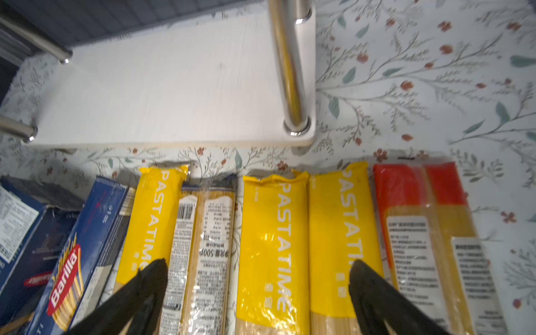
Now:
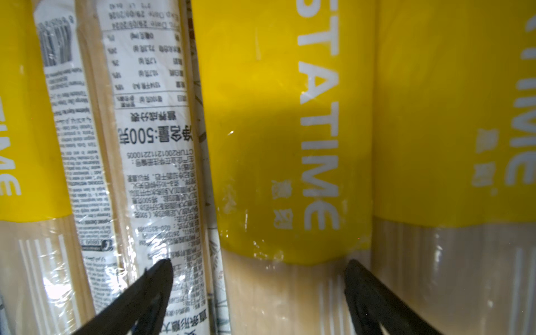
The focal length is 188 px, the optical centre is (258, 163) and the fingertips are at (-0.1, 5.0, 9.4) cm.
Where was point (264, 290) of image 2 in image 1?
out of view
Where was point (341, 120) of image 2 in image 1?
[292, 261]
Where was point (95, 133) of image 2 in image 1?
[189, 249]
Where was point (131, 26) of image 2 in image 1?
[215, 211]
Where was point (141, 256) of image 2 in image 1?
[193, 316]
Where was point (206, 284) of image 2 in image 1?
out of view
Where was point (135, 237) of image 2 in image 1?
[193, 304]
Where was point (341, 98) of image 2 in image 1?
[292, 252]
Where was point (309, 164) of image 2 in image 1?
[280, 278]
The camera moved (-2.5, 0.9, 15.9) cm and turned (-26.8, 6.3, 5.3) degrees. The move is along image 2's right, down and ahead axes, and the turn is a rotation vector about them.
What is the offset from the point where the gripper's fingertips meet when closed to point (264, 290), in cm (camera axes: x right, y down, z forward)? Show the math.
Same point in image 1: out of view, so can't triangulate
Depth ≈ 10.2 cm
Right of the camera ≈ 0.4 cm
Down from the camera ≈ 6.5 cm
Offset = (right, down, depth) - fingertips = (0.4, 6.5, 10.2) - (-0.1, 5.0, 9.4) = (0.5, 1.5, 0.8) cm
Between the fingers? maybe
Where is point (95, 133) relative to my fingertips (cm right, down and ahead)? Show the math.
Same point in image 1: (189, 249)
Lens distortion: small
With the camera's turn undone = (189, 249) rotated by (26.8, -6.3, -5.3) degrees = (177, 164)
Disparity in x = 177 - 95 = 82 px
Pixels from centre = 177 - 258 = -81 px
Depth = (focal length * move right - pixels from centre * move ahead) / disparity = (188 * (-2.5) - (-81) * 15.9) / 82 = (-470 - (-1287.9)) / 82 = 817.9 / 82 = 10.0 cm
Right of the camera = (x - centre x) * depth / focal length = (95 - 258) * 10.0 / 188 = -8.7 cm
Down from the camera = (y - centre y) * depth / focal length = (133 - 163) * 10.0 / 188 = -1.6 cm
Offset = (right, down, depth) - fingertips = (-8.7, -1.6, 10.0) - (-0.1, 5.0, 9.4) = (-8.6, -6.6, 0.6) cm
Between the fingers? no
